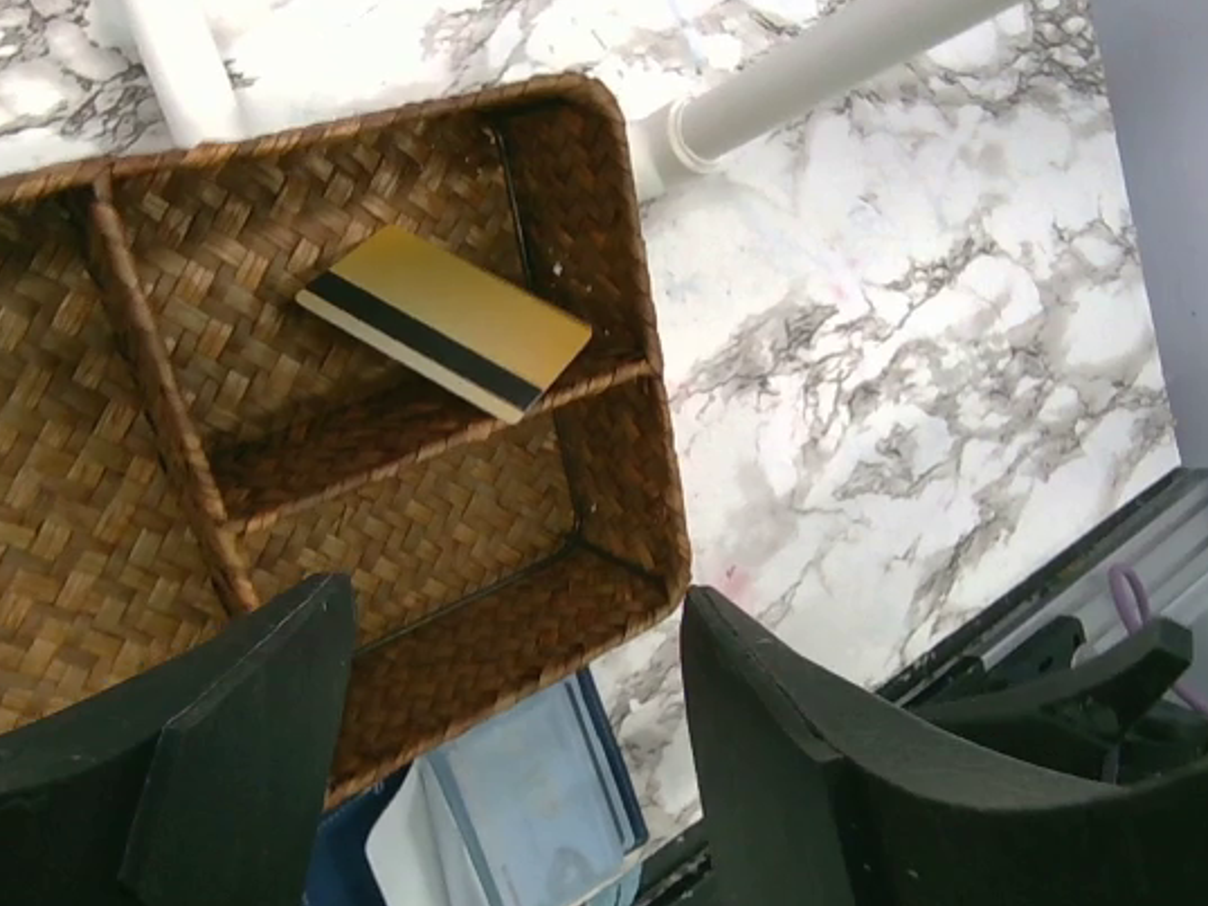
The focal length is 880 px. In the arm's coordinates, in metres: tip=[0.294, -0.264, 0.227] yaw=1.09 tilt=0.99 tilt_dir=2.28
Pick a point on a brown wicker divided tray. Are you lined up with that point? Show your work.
Brown wicker divided tray: at (52, 509)
Where the gripper would land if it went straight down: (268, 555)
Offset right in the image ≈ -0.069 m
Offset up in the image ≈ 0.017 m
Image right, in the arm's axes = (cos(yaw), sin(yaw)) = (cos(1.09), sin(1.09)) = (0.462, 0.887)
Image up, in the arm's axes = (-sin(yaw), cos(yaw)) = (-0.887, 0.462)
Move = offset right * image right + offset up * image up = -0.069 * (0.462, 0.887) + 0.017 * (-0.887, 0.462) = (-0.047, -0.053) m
Target = tip + move = (0.294, -0.264) + (-0.047, -0.053) = (0.247, -0.317) m
Distance to move = sqrt((-0.047)^2 + (-0.053)^2) = 0.071 m
Lined up (within 0.02 m)? 0.071 >= 0.02, so no
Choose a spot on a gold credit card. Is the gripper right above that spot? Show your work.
Gold credit card: at (446, 318)
Where the gripper would land if it went straight down: (268, 555)
Offset right in the image ≈ 0.045 m
Offset up in the image ≈ 0.079 m
Image right, in the arm's axes = (cos(yaw), sin(yaw)) = (cos(1.09), sin(1.09)) = (0.462, 0.887)
Image up, in the arm's axes = (-sin(yaw), cos(yaw)) = (-0.887, 0.462)
Move = offset right * image right + offset up * image up = 0.045 * (0.462, 0.887) + 0.079 * (-0.887, 0.462) = (-0.049, 0.076) m
Target = tip + move = (0.294, -0.264) + (-0.049, 0.076) = (0.245, -0.188) m
Distance to move = sqrt((-0.049)^2 + 0.076^2) = 0.090 m
Lined up (within 0.02 m)? 0.090 >= 0.02, so no
